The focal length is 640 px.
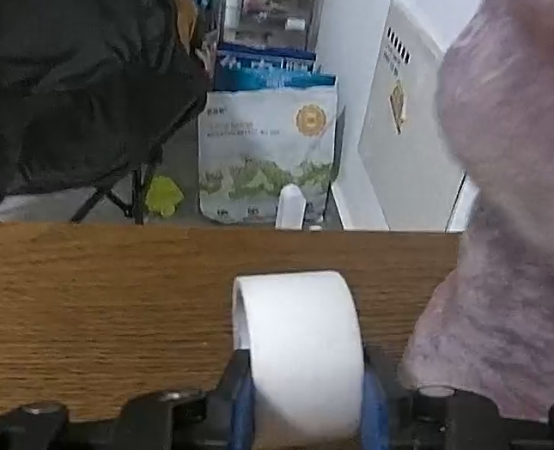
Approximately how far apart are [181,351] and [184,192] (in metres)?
1.24

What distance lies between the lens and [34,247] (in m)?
0.24

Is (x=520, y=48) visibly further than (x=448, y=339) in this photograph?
No

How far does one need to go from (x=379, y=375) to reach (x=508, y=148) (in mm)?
50

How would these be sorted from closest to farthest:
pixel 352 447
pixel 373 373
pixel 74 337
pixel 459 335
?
pixel 373 373 → pixel 459 335 → pixel 352 447 → pixel 74 337

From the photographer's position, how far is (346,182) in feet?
4.43

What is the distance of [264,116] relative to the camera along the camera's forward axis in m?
1.35

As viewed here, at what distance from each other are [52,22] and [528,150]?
44.92 inches

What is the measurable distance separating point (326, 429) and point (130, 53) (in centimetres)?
105.9

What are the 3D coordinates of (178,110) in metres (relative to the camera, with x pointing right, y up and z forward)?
(-0.146, 0.168, 0.925)

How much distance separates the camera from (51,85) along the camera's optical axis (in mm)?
1109

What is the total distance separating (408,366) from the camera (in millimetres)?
191

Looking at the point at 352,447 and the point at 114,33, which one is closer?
the point at 352,447

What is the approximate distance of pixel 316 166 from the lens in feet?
4.57

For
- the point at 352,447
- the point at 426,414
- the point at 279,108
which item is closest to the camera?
the point at 426,414

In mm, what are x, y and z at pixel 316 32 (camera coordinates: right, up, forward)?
(103, 516, 1662)

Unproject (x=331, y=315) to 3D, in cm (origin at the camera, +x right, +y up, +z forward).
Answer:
(1.1, -1.9, 13.4)

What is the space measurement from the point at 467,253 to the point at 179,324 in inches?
4.13

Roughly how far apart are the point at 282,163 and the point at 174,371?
1.19 meters

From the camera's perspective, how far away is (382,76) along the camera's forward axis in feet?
3.70

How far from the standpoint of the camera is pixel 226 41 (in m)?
1.63

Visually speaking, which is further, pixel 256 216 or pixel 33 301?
pixel 256 216

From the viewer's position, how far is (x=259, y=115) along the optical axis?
1.35 metres
